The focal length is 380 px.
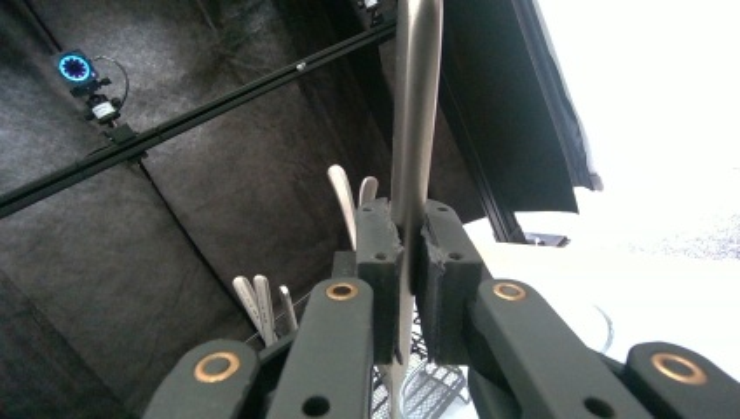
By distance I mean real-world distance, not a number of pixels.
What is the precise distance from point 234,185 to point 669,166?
1681mm

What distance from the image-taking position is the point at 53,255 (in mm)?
904

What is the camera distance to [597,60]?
1.52 meters

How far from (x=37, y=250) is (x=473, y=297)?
1143 millimetres

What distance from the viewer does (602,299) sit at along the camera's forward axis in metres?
0.37

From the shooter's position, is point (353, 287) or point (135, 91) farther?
point (135, 91)

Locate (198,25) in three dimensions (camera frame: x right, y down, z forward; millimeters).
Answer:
(-478, -514, 1057)

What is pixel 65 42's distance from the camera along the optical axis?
0.91 metres

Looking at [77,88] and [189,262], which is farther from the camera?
[189,262]

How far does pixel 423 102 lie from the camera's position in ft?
0.27

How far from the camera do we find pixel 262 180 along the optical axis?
116.8 cm

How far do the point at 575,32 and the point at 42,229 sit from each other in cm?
190.3

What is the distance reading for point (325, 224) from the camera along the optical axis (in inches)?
50.45

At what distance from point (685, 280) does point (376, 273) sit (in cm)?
40.8

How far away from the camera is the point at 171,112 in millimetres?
1047

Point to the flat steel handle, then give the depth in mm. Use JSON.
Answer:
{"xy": [414, 114], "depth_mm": 84}

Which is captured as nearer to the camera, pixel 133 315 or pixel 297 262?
pixel 133 315

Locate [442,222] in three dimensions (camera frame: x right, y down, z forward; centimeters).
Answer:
(1.8, 0.3, 9.3)
